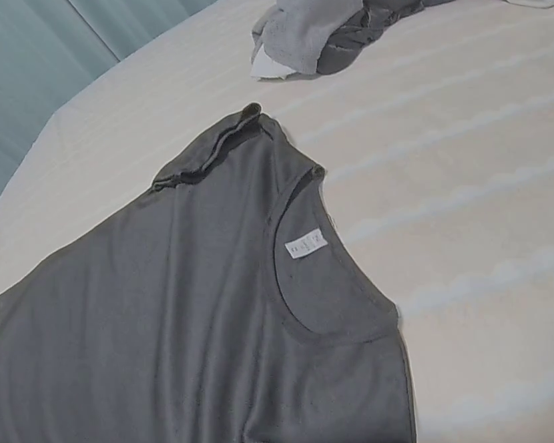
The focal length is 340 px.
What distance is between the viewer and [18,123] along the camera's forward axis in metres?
1.795

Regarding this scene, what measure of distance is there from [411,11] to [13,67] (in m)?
1.983

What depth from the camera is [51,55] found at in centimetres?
153.9

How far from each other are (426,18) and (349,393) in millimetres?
514

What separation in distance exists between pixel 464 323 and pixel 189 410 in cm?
20.4

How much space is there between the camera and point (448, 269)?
22.1 cm

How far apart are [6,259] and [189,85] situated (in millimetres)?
537

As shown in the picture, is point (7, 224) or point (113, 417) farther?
point (7, 224)

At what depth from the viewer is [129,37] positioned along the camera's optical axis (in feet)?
5.061

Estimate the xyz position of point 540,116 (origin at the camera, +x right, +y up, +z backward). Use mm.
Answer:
(233, 103, -266)

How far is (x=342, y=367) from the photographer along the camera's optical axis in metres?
0.208

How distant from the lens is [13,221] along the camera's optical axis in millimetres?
778

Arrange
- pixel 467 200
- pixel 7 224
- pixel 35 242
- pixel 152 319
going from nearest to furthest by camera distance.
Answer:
pixel 467 200 → pixel 152 319 → pixel 35 242 → pixel 7 224

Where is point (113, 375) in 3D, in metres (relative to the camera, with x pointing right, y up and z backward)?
(-0.160, -0.143, -0.293)

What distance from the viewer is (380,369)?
0.646 feet

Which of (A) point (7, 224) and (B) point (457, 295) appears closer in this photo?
(B) point (457, 295)

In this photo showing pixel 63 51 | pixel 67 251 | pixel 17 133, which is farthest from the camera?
pixel 17 133

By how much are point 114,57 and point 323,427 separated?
189.8 cm

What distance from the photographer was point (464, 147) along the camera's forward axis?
11.12 inches

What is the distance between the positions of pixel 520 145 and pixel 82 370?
470 mm

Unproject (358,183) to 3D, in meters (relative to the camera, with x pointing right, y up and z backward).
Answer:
(0.073, 0.035, -0.310)

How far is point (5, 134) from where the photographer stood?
6.005ft

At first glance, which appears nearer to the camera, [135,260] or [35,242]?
[135,260]
